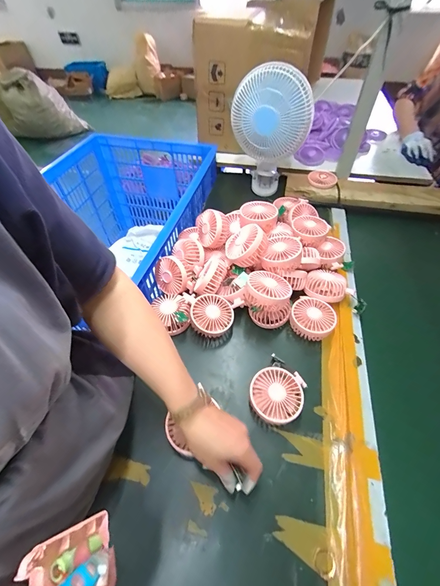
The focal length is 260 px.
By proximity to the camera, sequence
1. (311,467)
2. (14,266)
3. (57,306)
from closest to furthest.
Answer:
(14,266), (57,306), (311,467)

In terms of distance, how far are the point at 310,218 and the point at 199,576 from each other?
27.20 inches

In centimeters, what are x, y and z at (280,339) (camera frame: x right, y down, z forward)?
(12.7, 9.7, 54.6)

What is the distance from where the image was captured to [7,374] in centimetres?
16.7

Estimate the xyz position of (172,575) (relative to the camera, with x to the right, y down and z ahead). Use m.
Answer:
(-0.061, 0.367, 0.338)

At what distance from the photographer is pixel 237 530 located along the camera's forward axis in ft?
1.18

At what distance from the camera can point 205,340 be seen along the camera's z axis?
541mm

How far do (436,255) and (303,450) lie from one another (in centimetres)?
68.7

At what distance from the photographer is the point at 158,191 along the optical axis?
1039 mm

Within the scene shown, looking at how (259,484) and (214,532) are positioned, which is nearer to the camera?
(214,532)

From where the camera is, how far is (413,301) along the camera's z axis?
86.2 centimetres

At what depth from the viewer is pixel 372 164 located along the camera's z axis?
0.99 m

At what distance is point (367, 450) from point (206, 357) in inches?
11.76

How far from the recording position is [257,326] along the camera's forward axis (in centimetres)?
56.3

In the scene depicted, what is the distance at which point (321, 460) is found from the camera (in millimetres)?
407

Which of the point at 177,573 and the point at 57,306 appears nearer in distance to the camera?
the point at 57,306

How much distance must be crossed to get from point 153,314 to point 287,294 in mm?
256

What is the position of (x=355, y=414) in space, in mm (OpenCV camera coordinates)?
(225, 202, 435)

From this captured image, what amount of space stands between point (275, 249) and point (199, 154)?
54.6 cm

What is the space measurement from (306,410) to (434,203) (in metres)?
0.71

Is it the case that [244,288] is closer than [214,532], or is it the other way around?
[214,532]

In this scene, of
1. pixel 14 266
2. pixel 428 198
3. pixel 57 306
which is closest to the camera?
pixel 14 266

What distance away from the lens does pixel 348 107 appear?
1.09 meters
